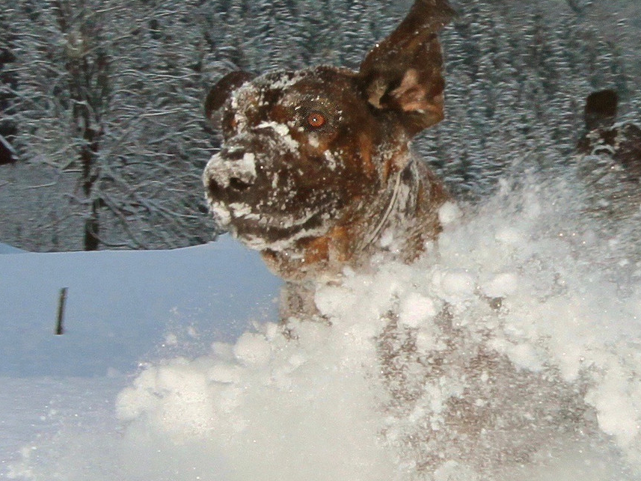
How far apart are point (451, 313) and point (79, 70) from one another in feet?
113

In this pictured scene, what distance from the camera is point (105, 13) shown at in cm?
3768

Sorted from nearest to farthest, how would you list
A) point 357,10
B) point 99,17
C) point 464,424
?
point 464,424
point 99,17
point 357,10

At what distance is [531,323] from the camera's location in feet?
13.9

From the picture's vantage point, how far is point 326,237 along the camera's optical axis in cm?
394

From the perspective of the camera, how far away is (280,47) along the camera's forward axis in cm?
4079

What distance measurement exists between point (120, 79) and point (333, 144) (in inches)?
1340

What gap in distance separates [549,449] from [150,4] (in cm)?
3821

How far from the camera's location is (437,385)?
157 inches

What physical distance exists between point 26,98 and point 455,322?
36.2 metres

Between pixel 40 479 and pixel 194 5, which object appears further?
pixel 194 5

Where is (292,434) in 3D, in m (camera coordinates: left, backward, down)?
(0.11, -4.25, 0.77)

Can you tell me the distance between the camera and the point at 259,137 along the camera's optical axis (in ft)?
12.5

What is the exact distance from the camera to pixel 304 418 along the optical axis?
13.8ft

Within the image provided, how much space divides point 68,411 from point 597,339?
3649mm

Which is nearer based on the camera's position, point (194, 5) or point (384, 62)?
point (384, 62)

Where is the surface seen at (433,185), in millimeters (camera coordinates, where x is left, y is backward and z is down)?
(-499, -4652, -244)

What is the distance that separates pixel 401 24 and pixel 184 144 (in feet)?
106

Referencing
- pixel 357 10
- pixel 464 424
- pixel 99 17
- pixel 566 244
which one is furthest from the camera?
pixel 357 10

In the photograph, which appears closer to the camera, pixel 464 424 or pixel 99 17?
pixel 464 424

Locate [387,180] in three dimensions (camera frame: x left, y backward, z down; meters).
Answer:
(-0.27, -4.16, -0.24)

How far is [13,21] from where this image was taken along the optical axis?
40.4 m

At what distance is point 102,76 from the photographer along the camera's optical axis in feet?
120
